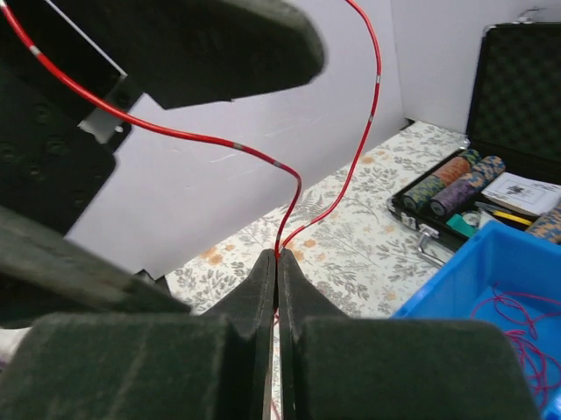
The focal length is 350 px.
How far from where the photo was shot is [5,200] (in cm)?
10.1

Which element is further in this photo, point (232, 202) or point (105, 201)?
point (232, 202)

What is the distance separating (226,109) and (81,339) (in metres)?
0.683

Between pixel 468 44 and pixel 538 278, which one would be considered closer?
pixel 538 278

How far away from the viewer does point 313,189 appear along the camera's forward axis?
2.554ft

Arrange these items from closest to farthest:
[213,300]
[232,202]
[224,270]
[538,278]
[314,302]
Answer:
[314,302] → [538,278] → [213,300] → [224,270] → [232,202]

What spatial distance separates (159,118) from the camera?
0.623 m

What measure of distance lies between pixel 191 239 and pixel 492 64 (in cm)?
66.4

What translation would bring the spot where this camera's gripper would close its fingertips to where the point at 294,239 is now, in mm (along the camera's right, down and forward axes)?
(27, 31, 523)

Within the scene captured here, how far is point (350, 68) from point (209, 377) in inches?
32.35

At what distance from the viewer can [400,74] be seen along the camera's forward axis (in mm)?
831

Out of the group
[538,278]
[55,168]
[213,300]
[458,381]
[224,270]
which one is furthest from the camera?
[224,270]

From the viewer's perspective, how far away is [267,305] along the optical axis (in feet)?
0.284

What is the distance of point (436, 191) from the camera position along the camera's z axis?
1.950ft

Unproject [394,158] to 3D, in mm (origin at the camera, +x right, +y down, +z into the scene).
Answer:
(253, -123, 770)

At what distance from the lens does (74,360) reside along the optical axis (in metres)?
0.031

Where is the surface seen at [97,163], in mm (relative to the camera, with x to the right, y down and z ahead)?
(-64, -18, 119)

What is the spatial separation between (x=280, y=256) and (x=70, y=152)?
0.080 m

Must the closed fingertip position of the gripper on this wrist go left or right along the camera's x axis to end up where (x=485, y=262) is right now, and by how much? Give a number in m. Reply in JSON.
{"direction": "right", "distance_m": 0.260}

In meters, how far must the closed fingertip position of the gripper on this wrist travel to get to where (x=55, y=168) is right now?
0.088

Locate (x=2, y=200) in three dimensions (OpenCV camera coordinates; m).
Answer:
(-0.082, -0.004, 0.100)

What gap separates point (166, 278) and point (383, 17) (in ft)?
2.392

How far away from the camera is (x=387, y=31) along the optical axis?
766mm

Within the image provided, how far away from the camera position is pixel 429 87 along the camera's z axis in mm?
776

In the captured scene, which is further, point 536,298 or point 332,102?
point 332,102

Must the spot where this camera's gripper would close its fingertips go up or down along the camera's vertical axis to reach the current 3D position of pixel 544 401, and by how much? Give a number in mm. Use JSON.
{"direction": "down", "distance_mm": 177}

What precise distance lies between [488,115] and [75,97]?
679mm
